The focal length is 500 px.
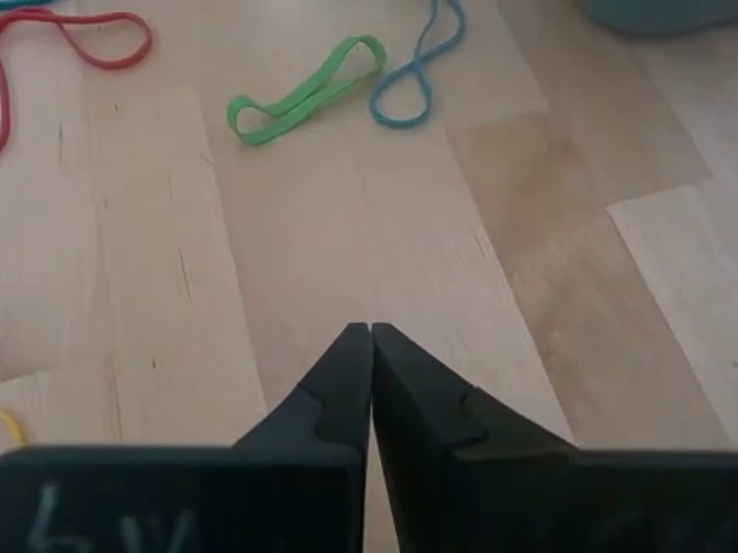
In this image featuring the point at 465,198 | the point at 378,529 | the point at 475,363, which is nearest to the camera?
the point at 378,529

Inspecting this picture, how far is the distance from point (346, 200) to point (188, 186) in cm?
6.0

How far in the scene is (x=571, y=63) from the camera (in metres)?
0.220

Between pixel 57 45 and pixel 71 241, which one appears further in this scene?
pixel 57 45

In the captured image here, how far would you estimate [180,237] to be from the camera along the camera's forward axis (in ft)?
0.576

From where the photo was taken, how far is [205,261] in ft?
0.567

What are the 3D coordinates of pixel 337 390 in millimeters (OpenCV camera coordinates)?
(-5, 17, 75)

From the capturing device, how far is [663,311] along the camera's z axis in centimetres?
18.1

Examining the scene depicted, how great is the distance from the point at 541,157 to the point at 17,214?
20.2 centimetres

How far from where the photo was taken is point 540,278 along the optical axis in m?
0.182

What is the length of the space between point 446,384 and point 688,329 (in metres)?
0.139

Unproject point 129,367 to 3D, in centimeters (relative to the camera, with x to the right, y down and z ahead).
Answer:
(-7.9, 3.0, 15.7)

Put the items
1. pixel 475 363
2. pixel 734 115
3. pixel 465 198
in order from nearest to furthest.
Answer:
pixel 475 363
pixel 465 198
pixel 734 115

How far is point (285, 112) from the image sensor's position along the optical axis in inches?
7.81

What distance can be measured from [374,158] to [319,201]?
2.9cm

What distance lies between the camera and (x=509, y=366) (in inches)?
6.66

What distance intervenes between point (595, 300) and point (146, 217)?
16.3 cm

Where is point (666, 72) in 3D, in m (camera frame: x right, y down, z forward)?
(0.125, -0.086, 0.222)

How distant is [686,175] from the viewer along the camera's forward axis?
0.203 meters

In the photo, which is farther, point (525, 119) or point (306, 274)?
point (525, 119)

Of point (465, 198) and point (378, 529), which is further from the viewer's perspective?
point (465, 198)

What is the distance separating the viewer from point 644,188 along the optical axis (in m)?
0.199

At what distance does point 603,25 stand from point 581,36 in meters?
0.011
